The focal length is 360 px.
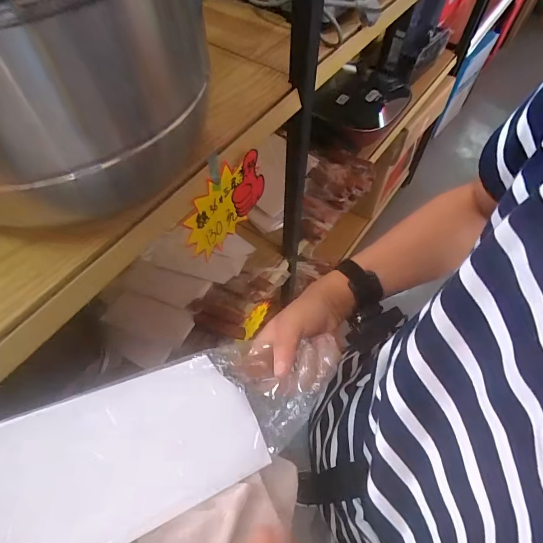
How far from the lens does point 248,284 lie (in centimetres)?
85.9

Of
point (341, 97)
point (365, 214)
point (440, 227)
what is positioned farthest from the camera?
point (365, 214)

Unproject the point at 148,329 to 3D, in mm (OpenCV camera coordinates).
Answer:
(-275, 130, 797)

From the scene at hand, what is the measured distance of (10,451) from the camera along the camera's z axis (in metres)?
0.237

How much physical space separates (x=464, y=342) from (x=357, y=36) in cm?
59.2

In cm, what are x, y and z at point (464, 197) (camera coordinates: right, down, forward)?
(22.7, -8.7, 42.0)

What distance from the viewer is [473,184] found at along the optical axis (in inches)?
16.68

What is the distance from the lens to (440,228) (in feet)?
1.342

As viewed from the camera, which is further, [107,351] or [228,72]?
[107,351]

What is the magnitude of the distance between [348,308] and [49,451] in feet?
1.007

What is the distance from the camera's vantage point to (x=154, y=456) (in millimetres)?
271

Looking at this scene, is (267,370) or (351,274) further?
(351,274)

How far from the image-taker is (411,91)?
1297mm

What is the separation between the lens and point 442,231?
16.01 inches

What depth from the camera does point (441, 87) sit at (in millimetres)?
1395

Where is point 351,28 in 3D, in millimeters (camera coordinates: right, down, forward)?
(137, -419, 614)

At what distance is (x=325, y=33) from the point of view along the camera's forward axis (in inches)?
23.00

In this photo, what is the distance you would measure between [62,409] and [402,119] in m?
1.319

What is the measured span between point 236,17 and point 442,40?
0.995 m

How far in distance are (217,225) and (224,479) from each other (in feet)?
1.059

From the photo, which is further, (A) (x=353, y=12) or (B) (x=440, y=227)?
(A) (x=353, y=12)

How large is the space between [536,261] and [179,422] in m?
0.271

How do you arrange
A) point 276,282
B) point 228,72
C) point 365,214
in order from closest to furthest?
1. point 228,72
2. point 276,282
3. point 365,214
